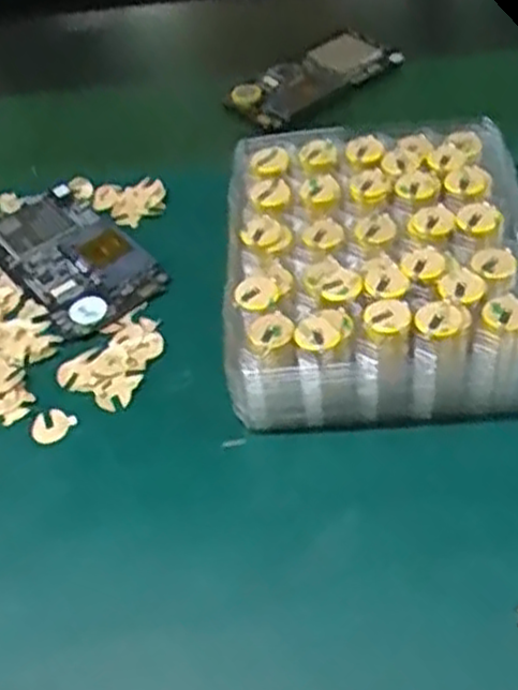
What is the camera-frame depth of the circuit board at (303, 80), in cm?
57.3
